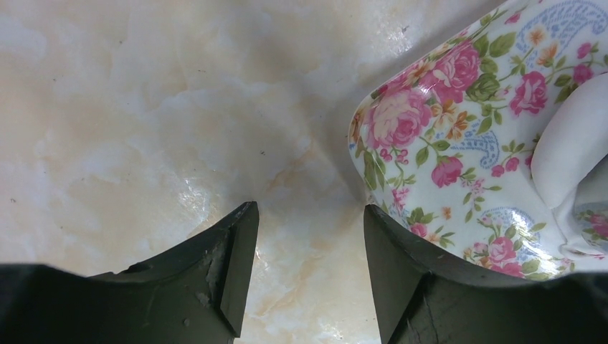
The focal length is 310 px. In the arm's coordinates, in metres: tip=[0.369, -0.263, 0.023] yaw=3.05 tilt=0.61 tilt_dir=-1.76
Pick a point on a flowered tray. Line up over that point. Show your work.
Flowered tray: pixel (448, 125)
Where the gripper would land: (308, 208)
Offset right in the image ≈ 0.066 m
Offset up in the image ≈ 0.041 m
Image right, in the arm's axes = (cos(yaw), sin(yaw)) = (cos(3.05), sin(3.05)) = (-0.996, 0.091)
Image up, in the arm's axes = (-sin(yaw), cos(yaw)) = (-0.091, -0.996)
Move = offset right × image right + offset up × image up = 0.066 × (-0.996, 0.091) + 0.041 × (-0.091, -0.996) = (-0.069, -0.035) m
Target = tip + move = (0.369, -0.263) + (-0.069, -0.035) = (0.300, -0.298) m
Distance to move = √((-0.069)² + (-0.035)²) = 0.077 m
Already lined up (within 0.02 m)? 0.077 ≥ 0.02, so no
